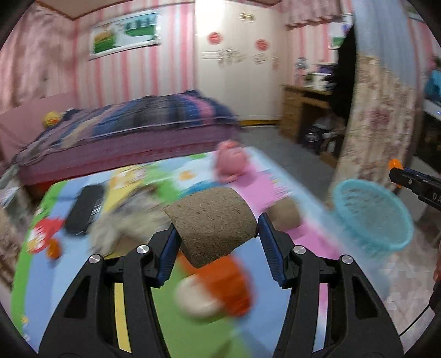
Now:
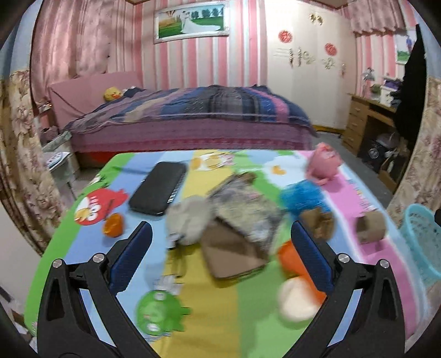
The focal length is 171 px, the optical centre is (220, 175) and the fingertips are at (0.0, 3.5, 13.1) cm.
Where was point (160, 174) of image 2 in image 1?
[85, 197]
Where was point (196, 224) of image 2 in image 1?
[108, 237]
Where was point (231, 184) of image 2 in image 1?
[133, 197]
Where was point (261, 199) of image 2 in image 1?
[160, 207]
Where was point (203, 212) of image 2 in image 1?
[112, 226]
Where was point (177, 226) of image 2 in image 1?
[94, 241]
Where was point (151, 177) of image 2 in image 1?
[79, 201]
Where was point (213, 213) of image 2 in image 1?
[117, 226]
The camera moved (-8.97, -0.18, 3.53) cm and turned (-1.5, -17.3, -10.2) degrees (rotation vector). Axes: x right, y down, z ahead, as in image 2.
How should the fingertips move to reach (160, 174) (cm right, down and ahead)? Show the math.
In image 1: (85, 197)
Lens distortion: too large to triangulate
Depth by eye ≈ 35.5 cm
Right of the camera ≈ -13.0 cm
Down from the camera ≈ -0.2 cm
Offset = (right, down, depth) − fingertips = (-13.0, -0.2, 35.5) − (0.0, 3.5, 13.1) = (-13.0, -3.7, 22.4) cm
Would closing now pinch that exact spot? no
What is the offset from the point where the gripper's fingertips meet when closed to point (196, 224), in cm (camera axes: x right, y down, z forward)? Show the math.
In image 1: (108, 237)
Lens distortion: too large to triangulate
Depth by eye ≈ 23.7 cm
Right of the camera ≈ -3.5 cm
Down from the camera ≈ 7.1 cm
Offset = (right, down, depth) − fingertips = (-3.5, 7.1, 23.7) − (0.0, 3.5, 13.1) = (-3.5, 3.6, 10.6) cm
Would closing now pinch that exact spot? no
